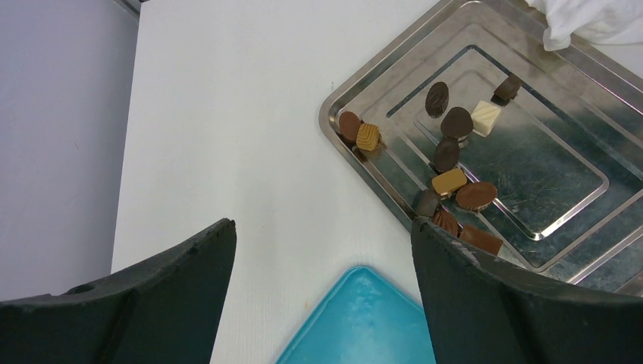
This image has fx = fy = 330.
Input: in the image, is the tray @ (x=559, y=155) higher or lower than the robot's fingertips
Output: higher
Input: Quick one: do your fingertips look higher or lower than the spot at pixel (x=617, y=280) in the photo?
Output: higher
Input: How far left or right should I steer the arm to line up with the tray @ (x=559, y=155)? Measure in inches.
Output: 9.0 in right
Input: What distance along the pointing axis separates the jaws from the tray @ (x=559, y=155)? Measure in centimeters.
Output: approx. 14.0 cm
